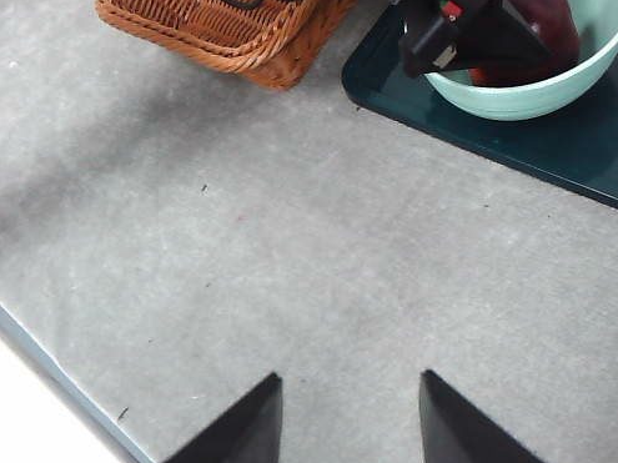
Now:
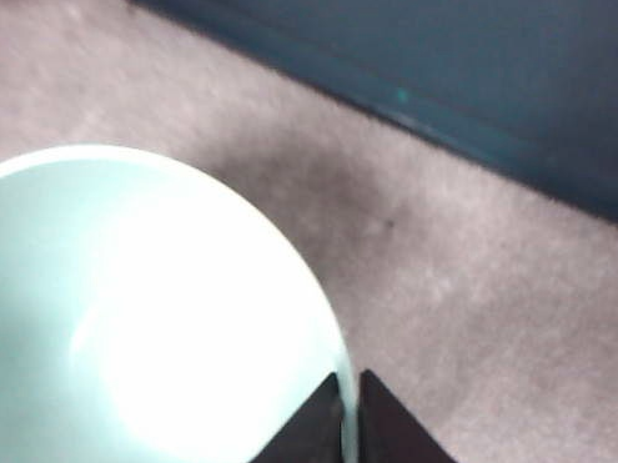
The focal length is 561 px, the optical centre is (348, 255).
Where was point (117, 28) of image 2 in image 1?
[350, 116]
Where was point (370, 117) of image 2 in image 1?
[478, 155]
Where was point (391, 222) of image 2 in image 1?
[485, 204]
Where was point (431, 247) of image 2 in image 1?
[506, 216]
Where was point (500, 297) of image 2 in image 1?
[543, 241]
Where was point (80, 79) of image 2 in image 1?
[328, 138]
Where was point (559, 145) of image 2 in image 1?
[580, 165]
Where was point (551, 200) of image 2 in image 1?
[575, 193]
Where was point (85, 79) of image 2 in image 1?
[331, 138]
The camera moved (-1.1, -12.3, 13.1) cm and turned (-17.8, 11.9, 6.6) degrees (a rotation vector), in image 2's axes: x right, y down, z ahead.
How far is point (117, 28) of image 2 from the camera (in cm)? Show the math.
Same point in image 1: (350, 116)
Lens distortion: small
With the camera's turn undone = (350, 116) rotated by (17.8, -11.9, -6.6) degrees = (193, -91)
Shift in y = -91 − 28 = -119 px
Pixels from centre = -91 − 255 = -346 px
Depth = (focal length × move down − pixels from centre × move ahead) / shift = (561 × (-12.3) − (-346) × 13.1) / (-119) = (-6900.3 − (-4532.6)) / (-119) = -2367.7 / (-119) = 19.9 cm
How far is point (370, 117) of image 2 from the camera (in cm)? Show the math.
Same point in image 1: (478, 155)
Lens distortion: small
With the camera's turn undone = (478, 155) rotated by (17.8, -11.9, -6.6) degrees = (342, -46)
Shift in y = -46 − 117 = -163 px
Pixels from centre = -46 − 255 = -301 px
Depth = (focal length × move down − pixels from centre × move ahead) / shift = (561 × (-12.3) − (-301) × 13.1) / (-163) = (-6900.3 − (-3943.1)) / (-163) = -2957.2 / (-163) = 18.1 cm
